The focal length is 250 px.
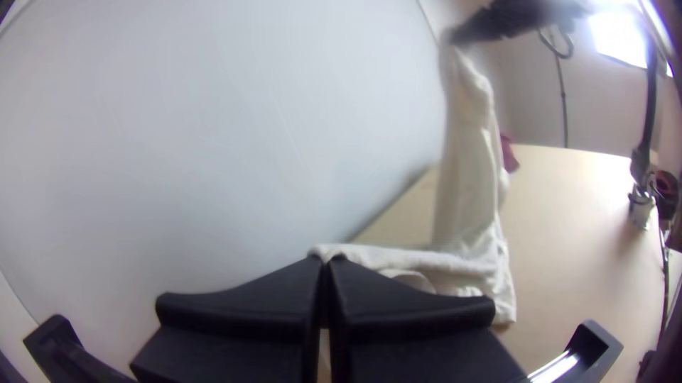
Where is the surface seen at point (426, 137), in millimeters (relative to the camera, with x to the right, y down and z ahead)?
(409, -233, 899)

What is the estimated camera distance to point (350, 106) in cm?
68.5

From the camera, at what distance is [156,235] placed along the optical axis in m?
0.458

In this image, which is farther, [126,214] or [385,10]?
[385,10]

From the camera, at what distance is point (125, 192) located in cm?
40.9

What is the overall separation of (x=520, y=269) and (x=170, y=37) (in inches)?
33.85

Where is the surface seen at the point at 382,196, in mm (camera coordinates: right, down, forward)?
(196, 0, 807)

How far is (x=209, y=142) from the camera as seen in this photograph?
500 mm

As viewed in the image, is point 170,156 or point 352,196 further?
point 352,196

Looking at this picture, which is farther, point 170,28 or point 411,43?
point 411,43

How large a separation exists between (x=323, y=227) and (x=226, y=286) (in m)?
0.316

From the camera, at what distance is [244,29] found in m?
0.485

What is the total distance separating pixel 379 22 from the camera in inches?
27.46

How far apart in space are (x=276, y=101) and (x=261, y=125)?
0.240 ft

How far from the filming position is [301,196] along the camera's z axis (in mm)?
645

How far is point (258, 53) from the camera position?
1.704ft

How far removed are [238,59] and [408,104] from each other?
1.989 ft
